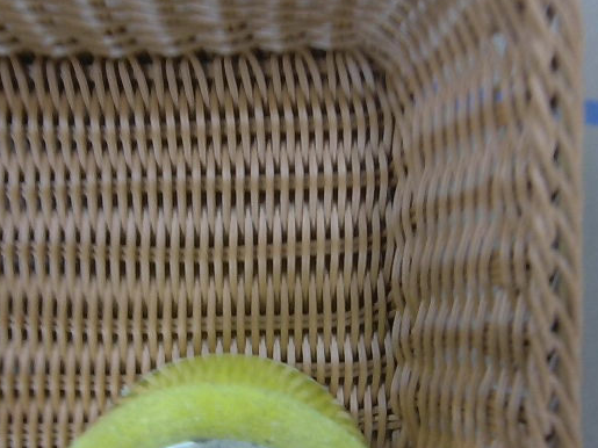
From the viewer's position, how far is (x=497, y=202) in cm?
16.1

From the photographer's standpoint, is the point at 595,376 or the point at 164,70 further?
the point at 595,376

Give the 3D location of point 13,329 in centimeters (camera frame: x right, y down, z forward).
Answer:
(-10.2, 3.8, 19.0)

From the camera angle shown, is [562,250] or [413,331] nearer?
[562,250]

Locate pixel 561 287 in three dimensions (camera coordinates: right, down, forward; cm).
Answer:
(7.2, 1.7, 14.9)

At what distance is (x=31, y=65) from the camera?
19.6cm

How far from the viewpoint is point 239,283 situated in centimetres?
19.7

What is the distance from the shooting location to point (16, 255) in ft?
0.63

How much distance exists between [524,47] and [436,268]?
0.07m

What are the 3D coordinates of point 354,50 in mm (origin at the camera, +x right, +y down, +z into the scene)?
(21, -64, 202)

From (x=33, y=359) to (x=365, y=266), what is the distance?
0.409ft

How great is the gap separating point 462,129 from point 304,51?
2.60 inches

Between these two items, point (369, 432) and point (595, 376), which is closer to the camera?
point (369, 432)

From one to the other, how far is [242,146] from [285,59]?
3.6 centimetres

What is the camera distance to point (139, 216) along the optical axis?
0.19m

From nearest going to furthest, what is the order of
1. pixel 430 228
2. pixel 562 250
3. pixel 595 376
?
pixel 562 250
pixel 430 228
pixel 595 376

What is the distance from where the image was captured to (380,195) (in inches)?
7.93

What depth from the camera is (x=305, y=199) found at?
0.20 metres

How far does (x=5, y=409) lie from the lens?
7.40 inches

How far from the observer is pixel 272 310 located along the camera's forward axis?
0.641ft

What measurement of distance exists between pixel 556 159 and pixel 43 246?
0.555 ft

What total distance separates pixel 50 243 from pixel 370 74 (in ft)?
0.43

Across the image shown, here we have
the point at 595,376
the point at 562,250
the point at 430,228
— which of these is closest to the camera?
the point at 562,250
